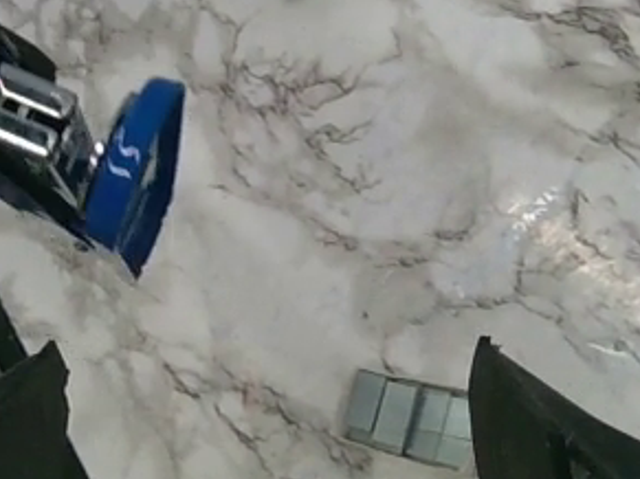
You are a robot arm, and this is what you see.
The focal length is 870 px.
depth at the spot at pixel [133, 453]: 406mm
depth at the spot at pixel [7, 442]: 118mm
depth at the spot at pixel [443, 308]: 345mm
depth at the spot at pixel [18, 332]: 485mm
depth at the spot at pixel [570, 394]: 305mm
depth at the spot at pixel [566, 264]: 324mm
